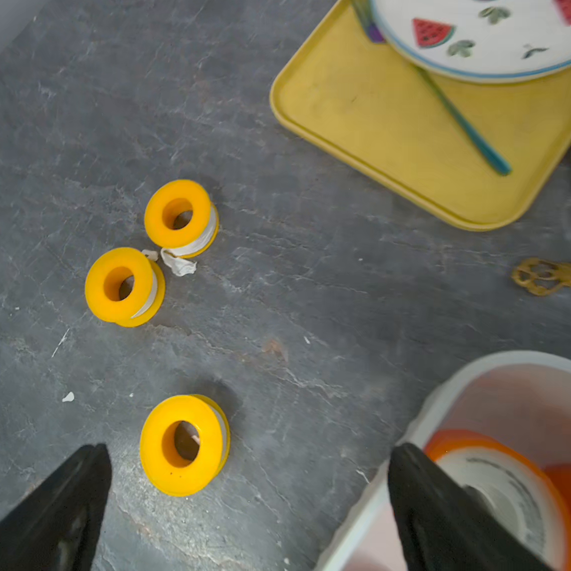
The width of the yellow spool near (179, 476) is 6.1cm.
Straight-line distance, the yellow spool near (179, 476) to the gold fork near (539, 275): 27.6cm.
